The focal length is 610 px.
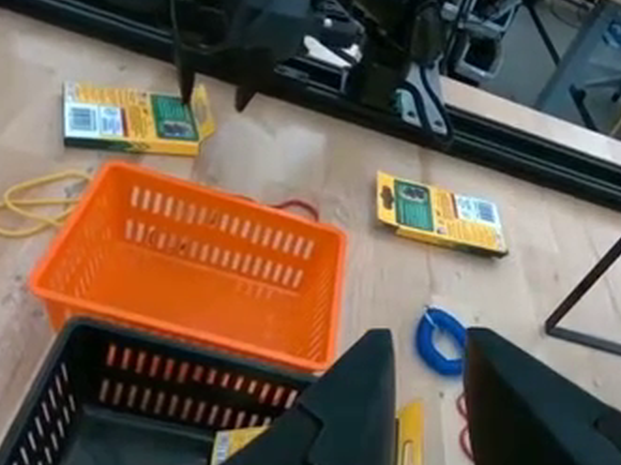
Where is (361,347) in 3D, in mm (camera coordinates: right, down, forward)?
(8, 18, 94)

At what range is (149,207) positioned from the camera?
39.2cm

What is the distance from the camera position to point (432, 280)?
0.474 meters

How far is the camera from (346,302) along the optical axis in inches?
16.91

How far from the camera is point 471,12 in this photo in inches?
84.16

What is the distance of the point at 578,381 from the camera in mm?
438

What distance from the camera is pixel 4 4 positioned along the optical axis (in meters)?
0.571

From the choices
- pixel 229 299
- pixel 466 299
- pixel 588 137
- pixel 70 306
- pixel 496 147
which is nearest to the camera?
pixel 70 306

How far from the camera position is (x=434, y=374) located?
1.326 feet

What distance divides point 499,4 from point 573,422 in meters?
2.264

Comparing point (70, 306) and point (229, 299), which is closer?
point (70, 306)

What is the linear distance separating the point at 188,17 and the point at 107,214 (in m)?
0.147

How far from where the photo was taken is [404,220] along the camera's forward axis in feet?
1.657

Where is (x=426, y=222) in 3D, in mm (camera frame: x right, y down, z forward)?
(100, -9, 510)

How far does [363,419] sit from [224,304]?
330 mm

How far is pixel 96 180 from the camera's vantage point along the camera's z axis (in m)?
0.362

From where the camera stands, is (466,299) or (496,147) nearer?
(466,299)

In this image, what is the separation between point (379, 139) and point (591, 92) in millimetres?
2598

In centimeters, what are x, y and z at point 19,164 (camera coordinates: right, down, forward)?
(-19.9, -4.7, 43.7)

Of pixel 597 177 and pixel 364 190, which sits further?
pixel 597 177

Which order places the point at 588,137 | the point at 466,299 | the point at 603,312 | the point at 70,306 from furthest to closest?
1. the point at 588,137
2. the point at 603,312
3. the point at 466,299
4. the point at 70,306

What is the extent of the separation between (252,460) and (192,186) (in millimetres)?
335

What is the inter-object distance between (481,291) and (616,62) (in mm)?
2810
